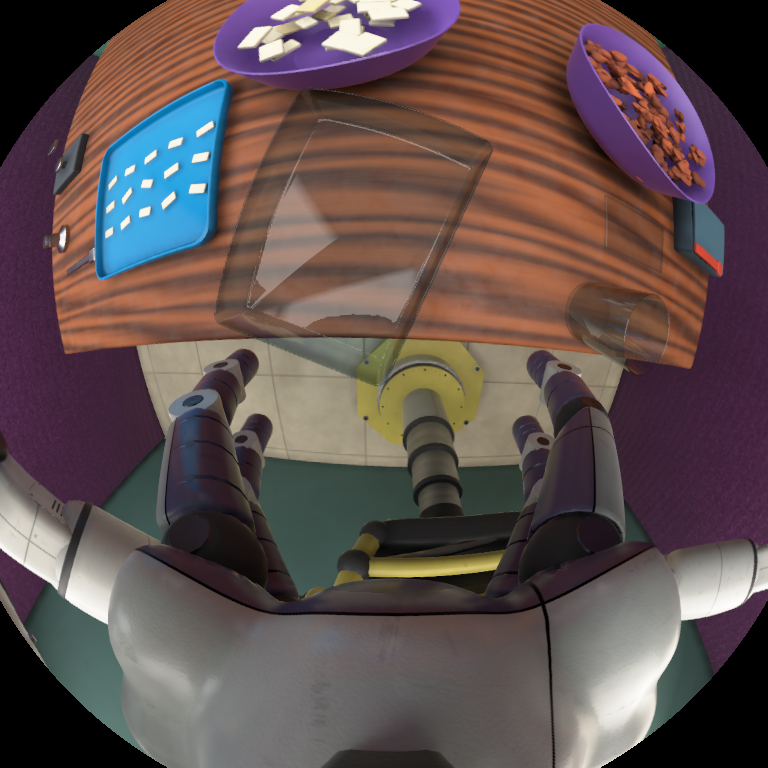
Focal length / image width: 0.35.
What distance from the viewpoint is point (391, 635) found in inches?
0.93

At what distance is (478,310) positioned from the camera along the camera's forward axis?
324 millimetres

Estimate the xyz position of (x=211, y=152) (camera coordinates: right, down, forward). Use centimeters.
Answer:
(-23.8, -31.9, 20.9)

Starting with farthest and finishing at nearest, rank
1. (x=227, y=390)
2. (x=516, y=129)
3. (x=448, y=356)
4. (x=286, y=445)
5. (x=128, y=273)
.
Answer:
(x=286, y=445) → (x=448, y=356) → (x=128, y=273) → (x=516, y=129) → (x=227, y=390)

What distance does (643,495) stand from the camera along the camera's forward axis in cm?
82.7

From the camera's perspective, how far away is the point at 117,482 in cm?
93.1

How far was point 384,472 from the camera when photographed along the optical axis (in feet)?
4.454

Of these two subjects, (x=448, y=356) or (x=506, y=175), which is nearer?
(x=506, y=175)

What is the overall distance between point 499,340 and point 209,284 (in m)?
0.428

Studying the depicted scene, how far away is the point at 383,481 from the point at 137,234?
4.426 ft

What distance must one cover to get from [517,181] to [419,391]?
0.812 meters

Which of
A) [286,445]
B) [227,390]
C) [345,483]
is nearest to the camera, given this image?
[227,390]

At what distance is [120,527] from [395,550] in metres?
0.413

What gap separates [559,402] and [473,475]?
53.54 inches

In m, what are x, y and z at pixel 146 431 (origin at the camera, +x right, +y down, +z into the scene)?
(-1.578, 0.316, 1.247)

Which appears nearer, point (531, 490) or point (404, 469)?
point (531, 490)

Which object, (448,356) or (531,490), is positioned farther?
(448,356)

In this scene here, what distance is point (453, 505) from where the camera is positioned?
543 mm

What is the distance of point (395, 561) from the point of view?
327mm

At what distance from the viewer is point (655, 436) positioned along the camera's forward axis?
0.821 metres

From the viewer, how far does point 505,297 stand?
0.314 m

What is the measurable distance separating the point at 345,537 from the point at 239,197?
3.761 ft

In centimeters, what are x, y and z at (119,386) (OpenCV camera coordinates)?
(-157.4, 1.5, 102.0)
